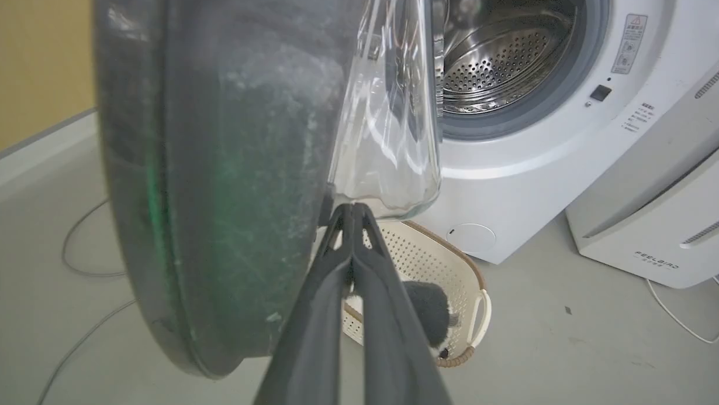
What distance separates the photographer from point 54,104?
0.656 metres

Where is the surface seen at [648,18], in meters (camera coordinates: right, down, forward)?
(0.397, -0.252, 0.357)

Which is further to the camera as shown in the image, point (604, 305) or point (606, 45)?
point (604, 305)

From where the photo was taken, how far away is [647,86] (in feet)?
1.301

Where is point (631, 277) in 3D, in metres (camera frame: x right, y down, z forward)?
(0.872, 0.241, 0.887)

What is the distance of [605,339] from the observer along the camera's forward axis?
0.715m

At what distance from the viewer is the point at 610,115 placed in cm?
44.5

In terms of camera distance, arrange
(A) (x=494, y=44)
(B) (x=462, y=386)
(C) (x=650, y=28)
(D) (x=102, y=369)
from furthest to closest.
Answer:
1. (A) (x=494, y=44)
2. (B) (x=462, y=386)
3. (D) (x=102, y=369)
4. (C) (x=650, y=28)

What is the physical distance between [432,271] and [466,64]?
0.584 m

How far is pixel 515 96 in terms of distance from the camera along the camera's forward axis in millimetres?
533

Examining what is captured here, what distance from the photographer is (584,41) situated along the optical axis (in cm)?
39.8

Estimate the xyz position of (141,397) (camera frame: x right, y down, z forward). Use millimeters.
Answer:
(-345, 308, 438)

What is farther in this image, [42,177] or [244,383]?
[42,177]

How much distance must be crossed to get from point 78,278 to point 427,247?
69.9cm

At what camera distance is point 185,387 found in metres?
0.462

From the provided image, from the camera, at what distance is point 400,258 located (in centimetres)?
67.3

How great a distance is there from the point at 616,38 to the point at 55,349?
100.3 cm

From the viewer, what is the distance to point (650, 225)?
734mm

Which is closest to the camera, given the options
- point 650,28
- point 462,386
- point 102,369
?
point 650,28

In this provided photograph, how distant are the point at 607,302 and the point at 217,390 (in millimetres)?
1001

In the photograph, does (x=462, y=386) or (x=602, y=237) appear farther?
(x=602, y=237)

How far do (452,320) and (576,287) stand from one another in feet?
1.799

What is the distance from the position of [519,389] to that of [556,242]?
20.54 inches
